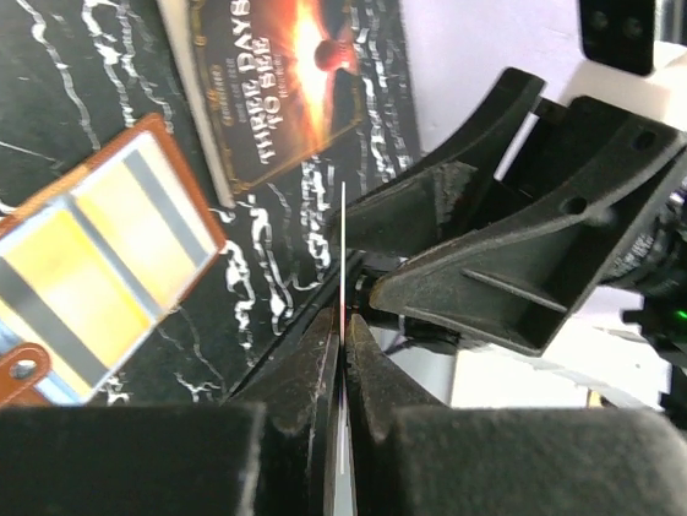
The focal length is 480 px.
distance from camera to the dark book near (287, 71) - 38 cm.
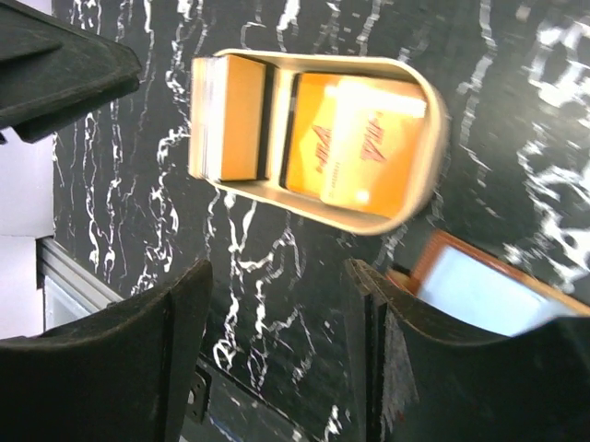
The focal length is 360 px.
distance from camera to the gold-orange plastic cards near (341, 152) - 24 cm.
